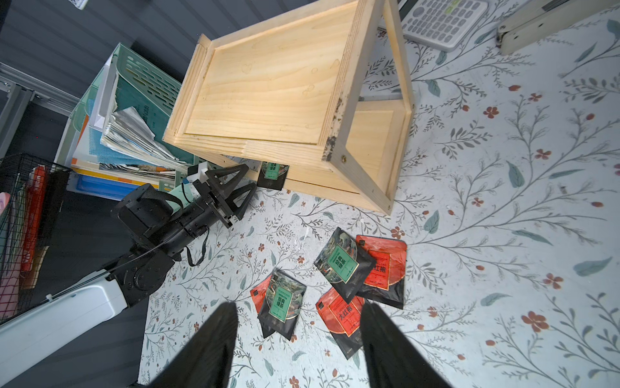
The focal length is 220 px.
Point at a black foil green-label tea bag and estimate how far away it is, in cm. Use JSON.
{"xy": [345, 263], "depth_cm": 36.5}
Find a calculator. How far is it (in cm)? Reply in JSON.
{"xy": [438, 22], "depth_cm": 37.8}
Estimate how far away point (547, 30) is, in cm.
29.7
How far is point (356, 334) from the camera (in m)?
0.33
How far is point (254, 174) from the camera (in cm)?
51.1
